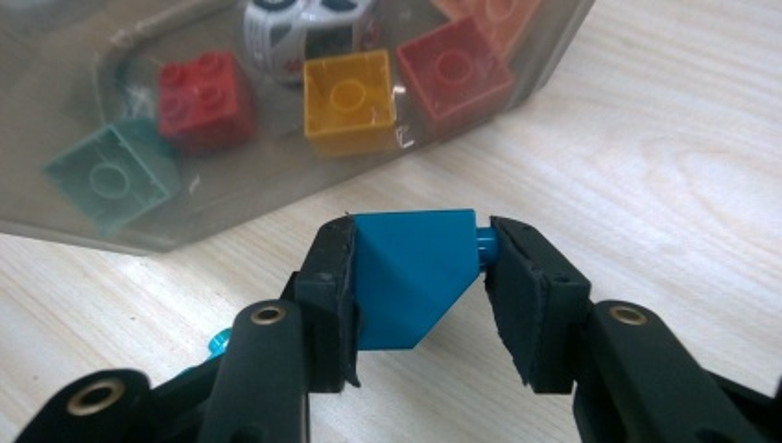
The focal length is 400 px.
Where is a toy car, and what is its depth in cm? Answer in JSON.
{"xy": [297, 30], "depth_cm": 14.2}
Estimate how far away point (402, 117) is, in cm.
14.9
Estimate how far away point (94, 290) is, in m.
0.162
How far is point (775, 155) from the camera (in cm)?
14.8
